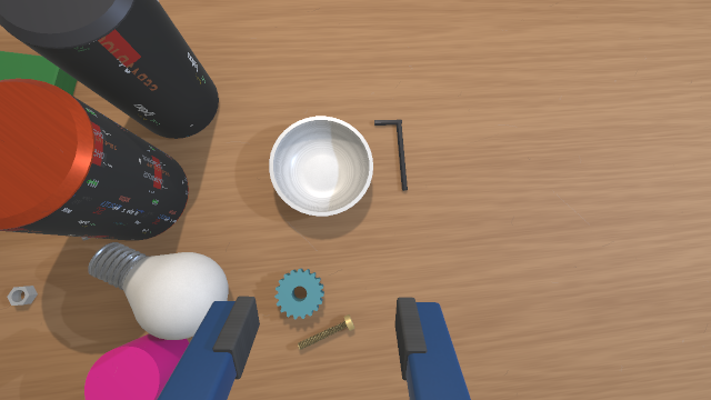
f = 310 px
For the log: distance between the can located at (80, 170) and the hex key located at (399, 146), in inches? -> 8.3 inches
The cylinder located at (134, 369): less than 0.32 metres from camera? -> Yep
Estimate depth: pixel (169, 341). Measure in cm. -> 21.5 centimetres
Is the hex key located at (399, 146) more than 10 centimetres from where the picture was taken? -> Yep
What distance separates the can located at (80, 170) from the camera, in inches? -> 5.7 inches
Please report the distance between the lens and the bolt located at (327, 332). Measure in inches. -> 9.2 inches
